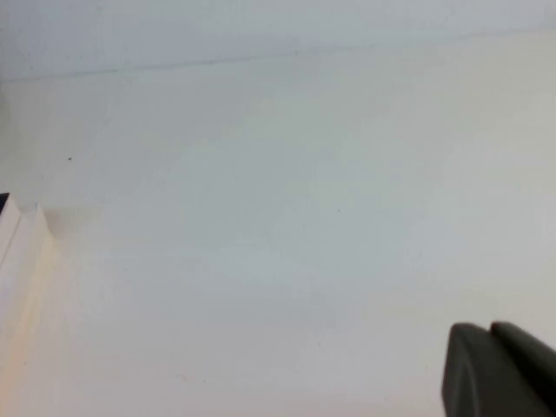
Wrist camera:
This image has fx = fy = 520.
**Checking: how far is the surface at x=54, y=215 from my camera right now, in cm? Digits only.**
38.7

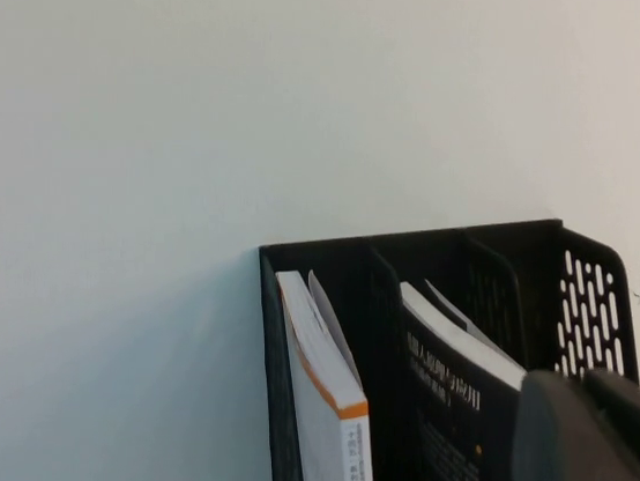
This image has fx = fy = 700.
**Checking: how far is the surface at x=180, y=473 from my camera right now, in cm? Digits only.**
55.4

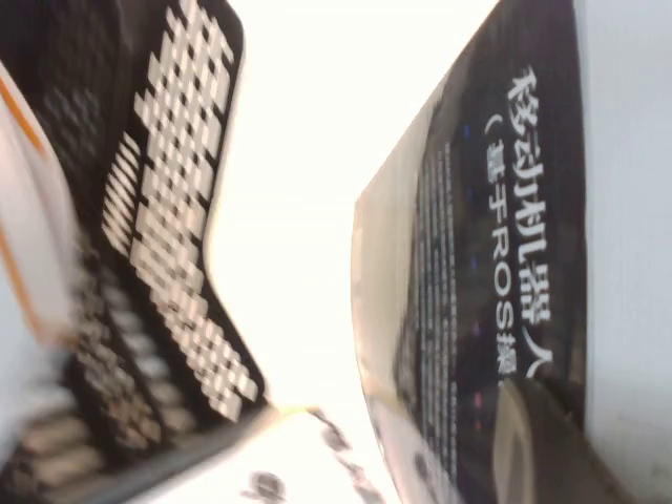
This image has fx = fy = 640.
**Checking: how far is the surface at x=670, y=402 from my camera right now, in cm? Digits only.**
9.8

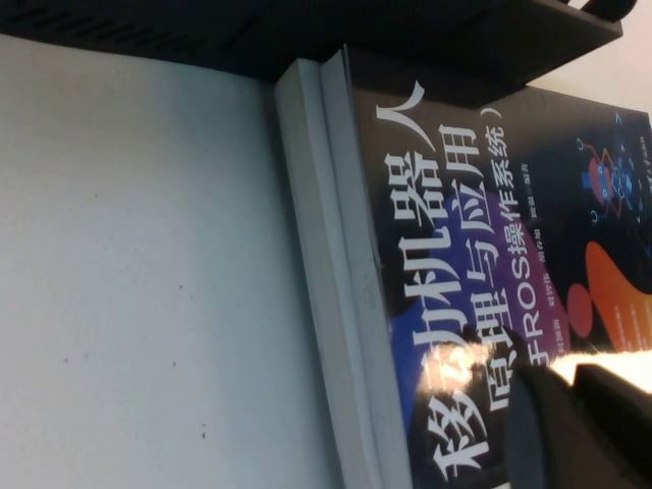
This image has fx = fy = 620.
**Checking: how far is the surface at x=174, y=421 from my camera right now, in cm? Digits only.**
21.5

